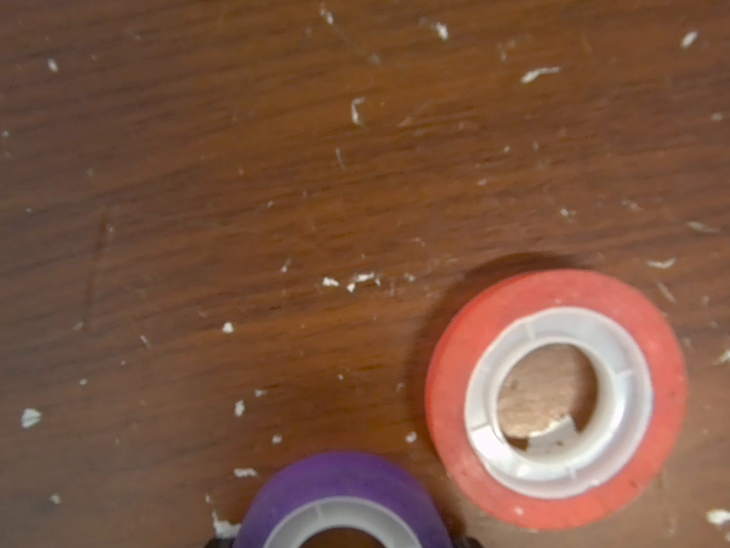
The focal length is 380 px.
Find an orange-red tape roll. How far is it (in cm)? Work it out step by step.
Pixel: (533, 292)
Edges: (427, 416), (686, 383)
Span in pixels = √((686 - 427)² + (416 - 383)²) = 261 px
Actual span ≈ 5.5 cm
Distance from the camera = focal length · actual span / span in pixels = 380 · 5.5 / 261 = 8.0 cm
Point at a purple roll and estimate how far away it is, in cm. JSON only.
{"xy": [335, 490], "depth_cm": 7.9}
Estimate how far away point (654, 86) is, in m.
0.080
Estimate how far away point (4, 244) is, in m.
0.083
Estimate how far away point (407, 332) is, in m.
0.086
